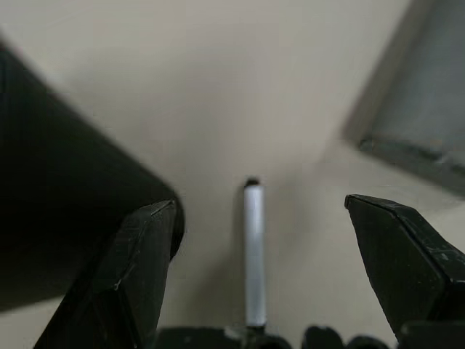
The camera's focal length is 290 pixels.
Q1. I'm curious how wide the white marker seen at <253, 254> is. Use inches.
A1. Approx. 0.4 inches

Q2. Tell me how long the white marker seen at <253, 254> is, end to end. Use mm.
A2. Approx. 75 millimetres

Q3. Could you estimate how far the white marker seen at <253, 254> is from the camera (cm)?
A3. Approx. 14.6 centimetres

